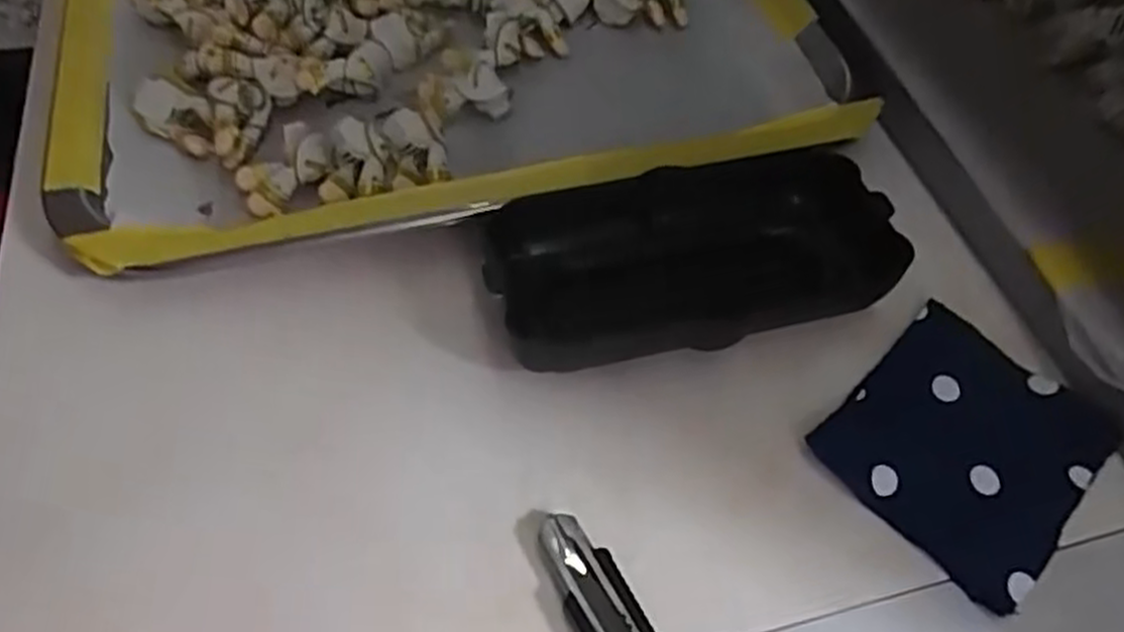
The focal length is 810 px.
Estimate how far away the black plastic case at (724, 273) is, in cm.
23.1
